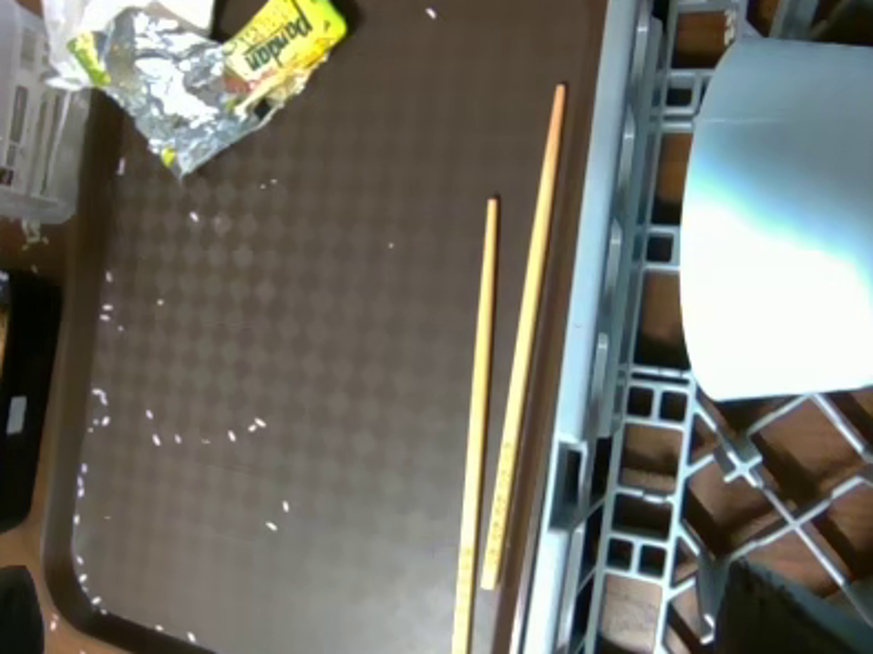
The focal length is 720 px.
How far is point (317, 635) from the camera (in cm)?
38.4
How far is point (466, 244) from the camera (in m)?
0.353
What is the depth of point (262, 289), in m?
0.399
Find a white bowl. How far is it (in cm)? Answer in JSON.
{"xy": [805, 213], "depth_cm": 18.6}
